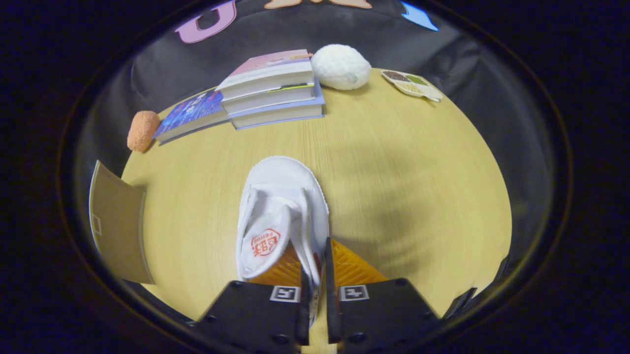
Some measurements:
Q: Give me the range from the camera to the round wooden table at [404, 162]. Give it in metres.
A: 0.217 m.
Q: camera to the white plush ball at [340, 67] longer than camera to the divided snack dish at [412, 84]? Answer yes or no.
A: No.
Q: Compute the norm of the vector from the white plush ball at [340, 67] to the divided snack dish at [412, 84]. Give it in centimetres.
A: 25.0 cm.
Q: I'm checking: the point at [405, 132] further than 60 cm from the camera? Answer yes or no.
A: No.
